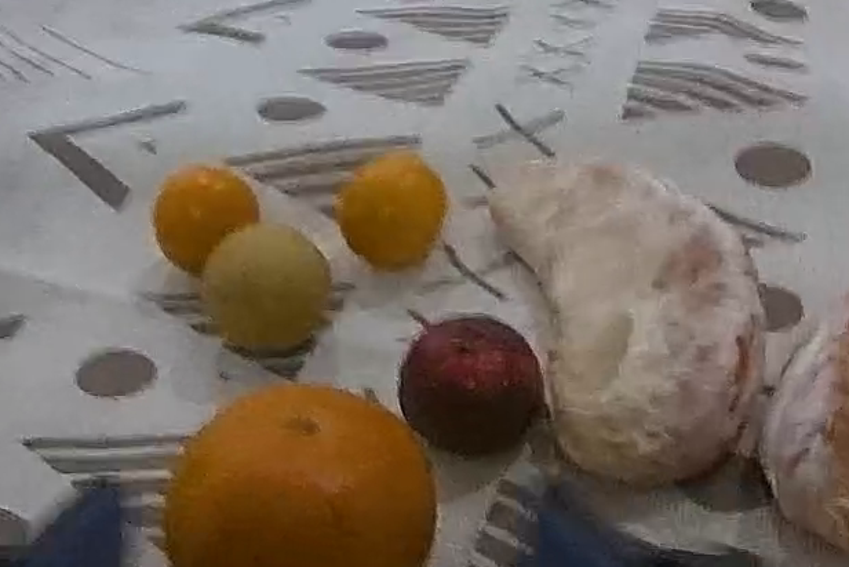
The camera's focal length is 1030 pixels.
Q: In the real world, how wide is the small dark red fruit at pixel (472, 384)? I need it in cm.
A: 2.6 centimetres wide.
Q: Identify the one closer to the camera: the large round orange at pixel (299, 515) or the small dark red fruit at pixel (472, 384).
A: The large round orange, it seems.
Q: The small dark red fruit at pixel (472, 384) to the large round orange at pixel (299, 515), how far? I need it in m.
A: It comes to 0.052 metres.
